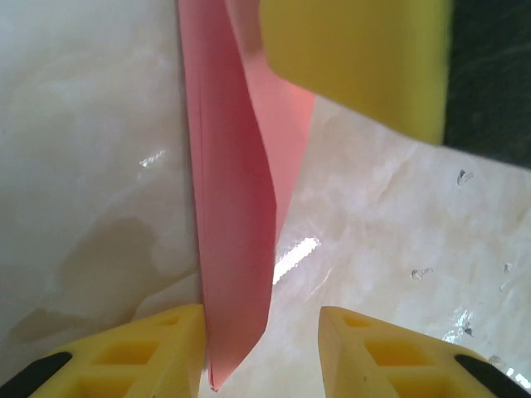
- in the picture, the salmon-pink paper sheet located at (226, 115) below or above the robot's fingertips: above
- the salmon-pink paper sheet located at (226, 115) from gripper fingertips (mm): 60
